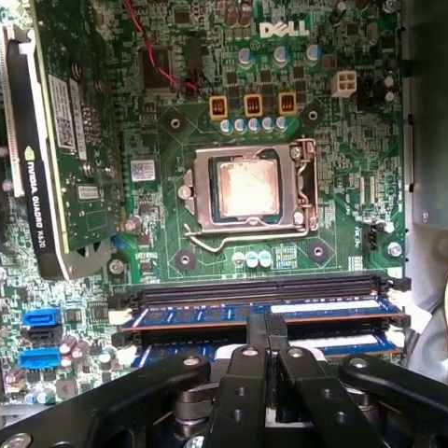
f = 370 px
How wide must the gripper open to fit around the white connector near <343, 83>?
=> 0.013 metres
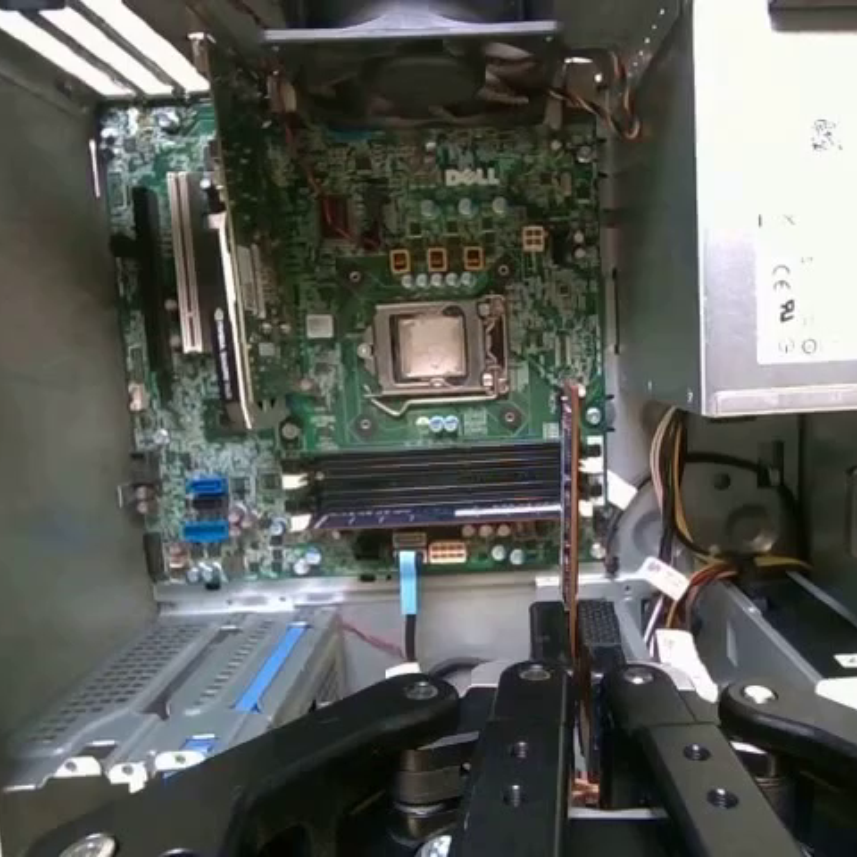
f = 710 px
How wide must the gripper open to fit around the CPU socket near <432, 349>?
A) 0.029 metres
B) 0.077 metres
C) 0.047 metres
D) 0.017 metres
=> C)
